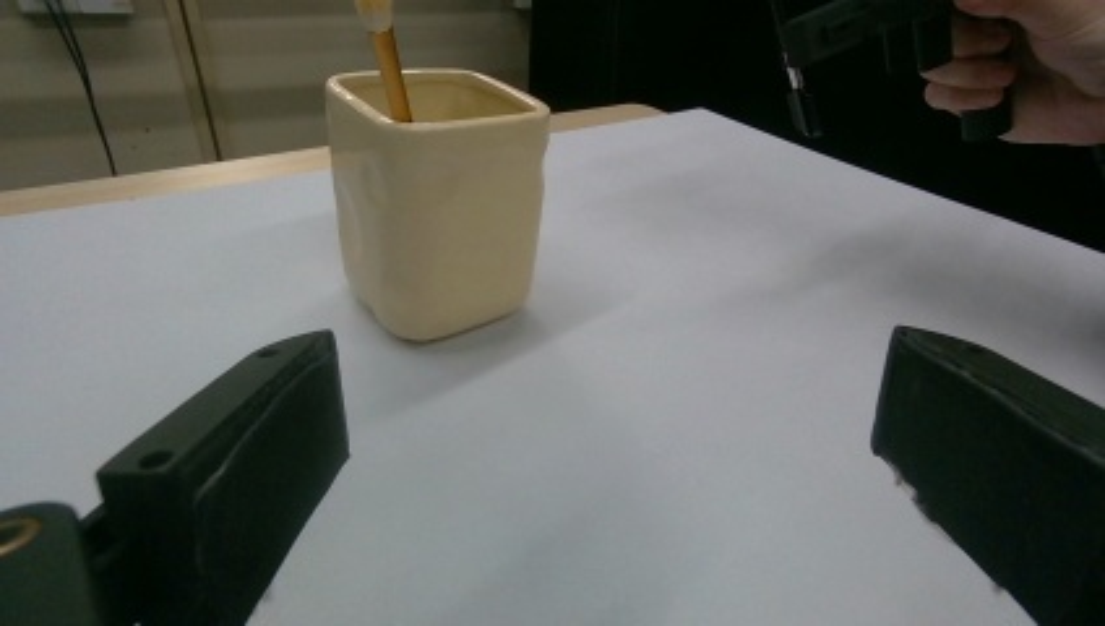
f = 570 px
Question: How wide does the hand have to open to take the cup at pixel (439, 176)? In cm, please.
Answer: 9.6 centimetres

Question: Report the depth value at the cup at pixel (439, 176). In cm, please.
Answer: 22.5 centimetres

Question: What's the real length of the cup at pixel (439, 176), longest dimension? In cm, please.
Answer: 13.5 centimetres

